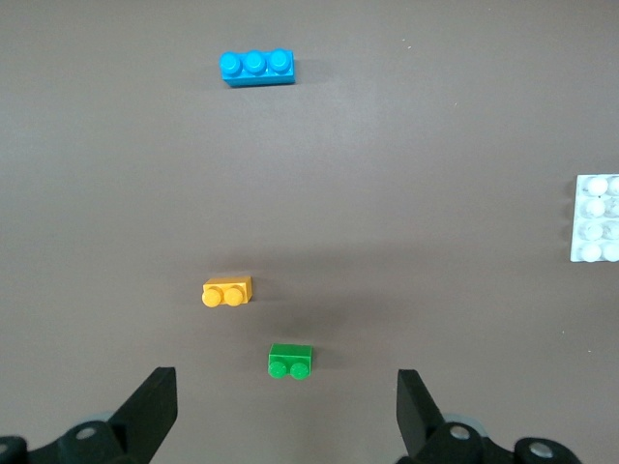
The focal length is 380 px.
**A horizontal line sweeps down the photo from the top edge. Which of the green two-stud brick seen at (291, 360) or the yellow block seen at (222, 290) does it touch first? Answer in JSON.**
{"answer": "the yellow block"}

**A curtain is raised over the photo from its bottom edge. Which of the yellow block seen at (222, 290) or the green two-stud brick seen at (291, 360) gets covered first? Answer in JSON.**
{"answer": "the green two-stud brick"}

